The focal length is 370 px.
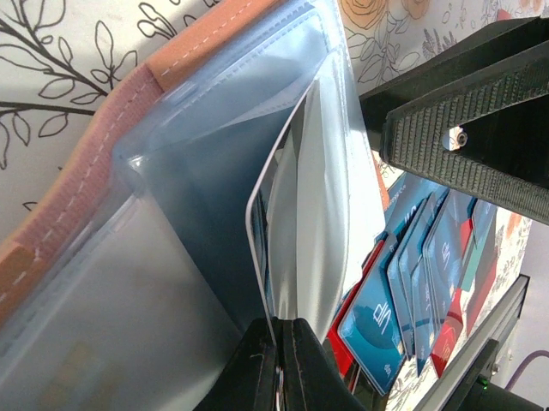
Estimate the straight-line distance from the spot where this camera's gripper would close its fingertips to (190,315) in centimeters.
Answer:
2.4

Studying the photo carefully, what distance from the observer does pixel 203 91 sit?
8.3cm

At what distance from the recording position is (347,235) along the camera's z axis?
0.124 m

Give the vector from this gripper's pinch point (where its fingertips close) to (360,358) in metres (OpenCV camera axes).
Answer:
(0.039, 0.037, 0.078)

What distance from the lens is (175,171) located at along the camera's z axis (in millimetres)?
82

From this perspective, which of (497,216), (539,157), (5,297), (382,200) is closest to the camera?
(5,297)

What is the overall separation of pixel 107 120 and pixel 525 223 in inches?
21.77

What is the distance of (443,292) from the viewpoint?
0.244m

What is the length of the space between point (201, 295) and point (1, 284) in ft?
0.148

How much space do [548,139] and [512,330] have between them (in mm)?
575

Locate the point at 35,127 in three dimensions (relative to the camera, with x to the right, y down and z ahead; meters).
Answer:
(-0.041, -0.014, 0.063)

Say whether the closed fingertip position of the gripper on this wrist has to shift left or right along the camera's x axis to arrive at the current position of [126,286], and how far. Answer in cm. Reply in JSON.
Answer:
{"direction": "left", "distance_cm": 3.4}

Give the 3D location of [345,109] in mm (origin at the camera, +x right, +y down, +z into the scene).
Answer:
(21, -29, 110)

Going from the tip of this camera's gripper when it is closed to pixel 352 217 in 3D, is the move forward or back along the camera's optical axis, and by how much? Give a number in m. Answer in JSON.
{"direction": "forward", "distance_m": 0.035}

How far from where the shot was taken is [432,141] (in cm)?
10.3

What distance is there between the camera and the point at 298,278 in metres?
0.112

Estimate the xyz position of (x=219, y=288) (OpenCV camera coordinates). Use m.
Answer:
(-0.015, 0.023, 0.101)

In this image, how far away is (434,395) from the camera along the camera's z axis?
0.323 meters

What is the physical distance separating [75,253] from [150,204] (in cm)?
1.8

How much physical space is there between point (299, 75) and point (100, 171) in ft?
0.183

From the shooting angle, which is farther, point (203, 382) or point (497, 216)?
point (497, 216)

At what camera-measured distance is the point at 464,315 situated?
336 millimetres

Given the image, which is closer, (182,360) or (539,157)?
(182,360)

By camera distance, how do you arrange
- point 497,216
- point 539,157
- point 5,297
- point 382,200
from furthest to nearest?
1. point 497,216
2. point 382,200
3. point 539,157
4. point 5,297

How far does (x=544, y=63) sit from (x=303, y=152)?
65 mm

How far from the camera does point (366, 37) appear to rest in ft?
0.425

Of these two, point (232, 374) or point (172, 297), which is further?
point (172, 297)
